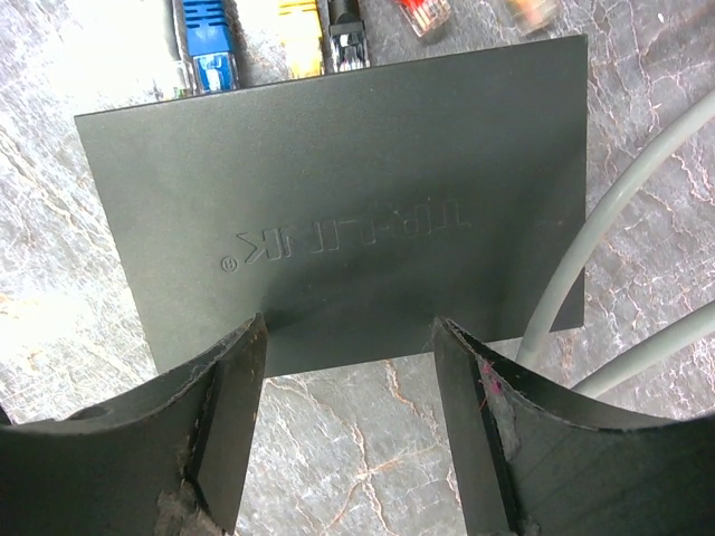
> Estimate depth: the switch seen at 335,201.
about 14.3 centimeters
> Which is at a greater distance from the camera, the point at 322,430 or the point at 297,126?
the point at 322,430
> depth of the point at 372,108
about 13.5 centimeters
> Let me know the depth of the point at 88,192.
about 16.3 centimeters
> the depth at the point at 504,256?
about 15.2 centimeters
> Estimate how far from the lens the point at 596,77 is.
about 15.8 centimeters
